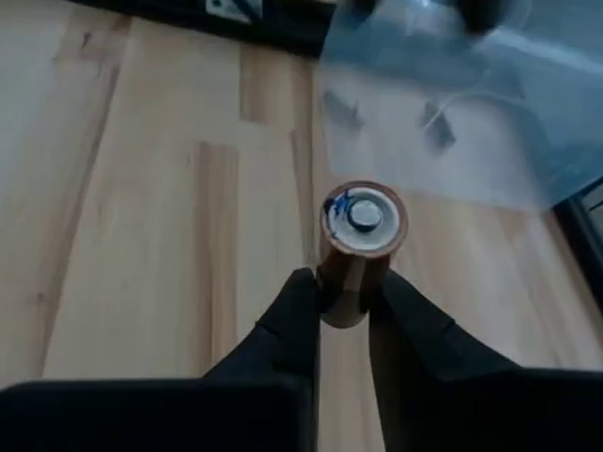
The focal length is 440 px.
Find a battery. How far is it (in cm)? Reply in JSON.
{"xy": [363, 211], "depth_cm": 8.2}
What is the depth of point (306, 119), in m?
0.36
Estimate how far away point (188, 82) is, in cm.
34.4
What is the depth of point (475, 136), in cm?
30.5
